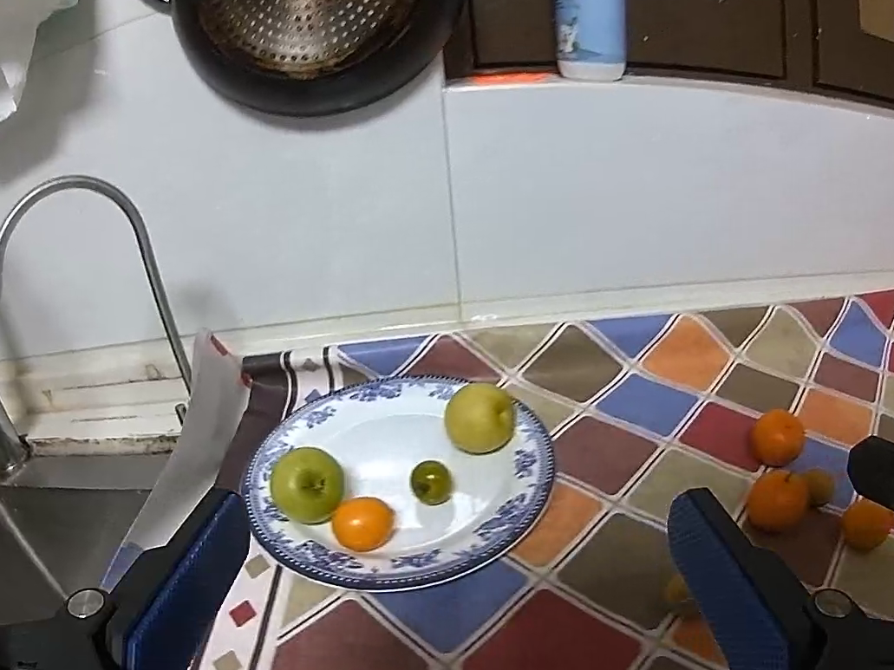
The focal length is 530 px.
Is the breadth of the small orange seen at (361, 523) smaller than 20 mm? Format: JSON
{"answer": false}
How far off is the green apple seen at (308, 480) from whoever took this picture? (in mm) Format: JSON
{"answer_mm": 315}
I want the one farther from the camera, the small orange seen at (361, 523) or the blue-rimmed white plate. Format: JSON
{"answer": "blue-rimmed white plate"}
